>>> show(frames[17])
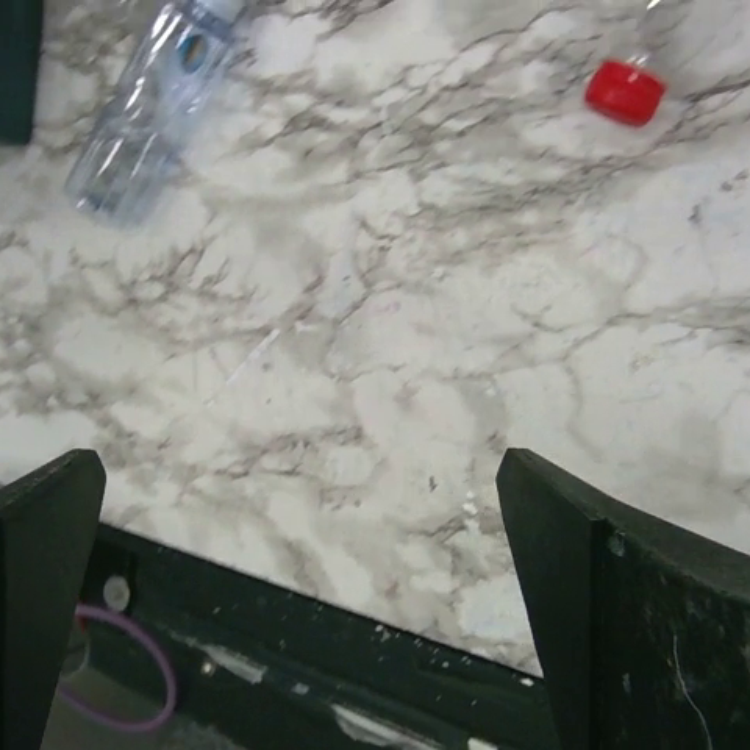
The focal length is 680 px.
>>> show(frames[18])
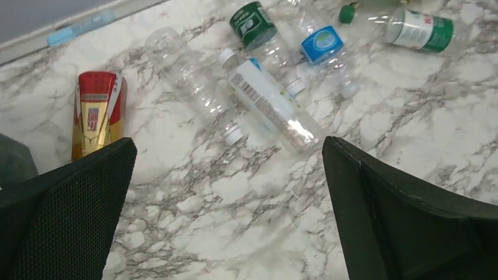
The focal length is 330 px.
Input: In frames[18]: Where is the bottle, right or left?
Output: left
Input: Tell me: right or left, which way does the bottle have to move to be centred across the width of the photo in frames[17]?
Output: right
